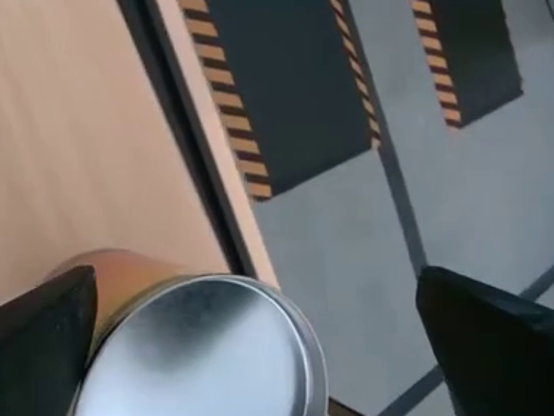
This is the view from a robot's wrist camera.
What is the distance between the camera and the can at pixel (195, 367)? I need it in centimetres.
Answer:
13 cm.
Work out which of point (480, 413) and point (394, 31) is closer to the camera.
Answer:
Point (480, 413).
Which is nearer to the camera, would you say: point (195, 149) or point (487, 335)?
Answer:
Point (487, 335).
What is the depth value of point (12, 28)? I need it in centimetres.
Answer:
17 cm.
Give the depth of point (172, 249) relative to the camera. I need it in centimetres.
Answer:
21 cm.
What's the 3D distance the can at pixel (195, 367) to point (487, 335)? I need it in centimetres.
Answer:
7 cm.
